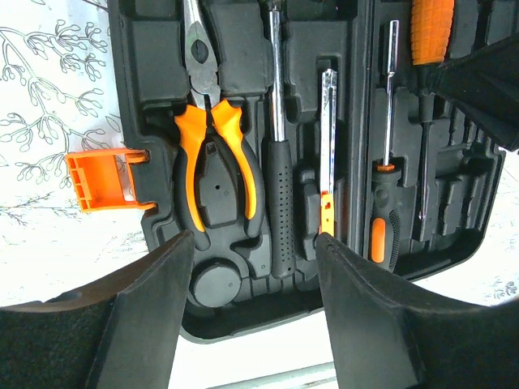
Q1. If the black grip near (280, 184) were packed so it is in the same image column as the orange latch, would that mean pushing it left?
A1. yes

Q2. Which way would a fan aimed from the orange latch at the black grip push the air, right or left as seen by the camera?
A2. right

